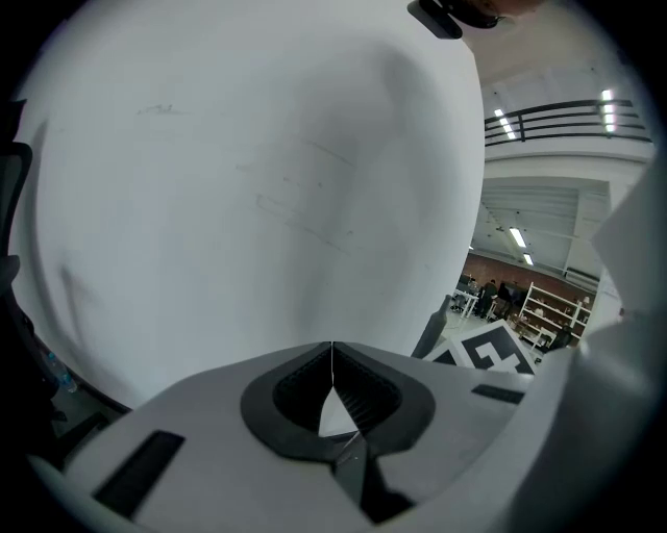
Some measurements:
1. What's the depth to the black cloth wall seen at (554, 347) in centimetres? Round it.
I don't see any black cloth wall in this image.
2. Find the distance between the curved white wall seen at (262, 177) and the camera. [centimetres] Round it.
That's 21 centimetres.
